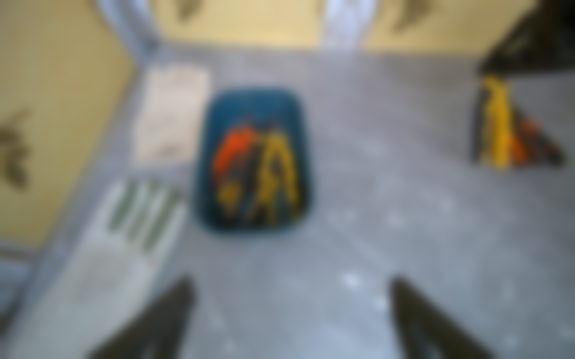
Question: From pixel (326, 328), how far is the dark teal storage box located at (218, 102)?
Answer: Approx. 36.5 centimetres

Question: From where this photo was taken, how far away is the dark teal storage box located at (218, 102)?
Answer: Approx. 35.6 centimetres

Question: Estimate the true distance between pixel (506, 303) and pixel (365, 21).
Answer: Approx. 58.8 centimetres

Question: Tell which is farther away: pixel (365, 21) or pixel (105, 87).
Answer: Pixel (365, 21)

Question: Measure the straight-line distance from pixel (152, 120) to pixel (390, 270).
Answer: Approx. 48.6 centimetres

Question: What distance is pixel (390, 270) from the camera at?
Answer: Approx. 29.1 centimetres

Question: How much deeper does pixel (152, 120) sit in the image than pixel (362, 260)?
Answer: Approx. 9.7 centimetres

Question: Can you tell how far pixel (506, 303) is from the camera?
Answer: Approx. 27.5 centimetres

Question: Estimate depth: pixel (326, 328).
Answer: Approx. 25.9 centimetres

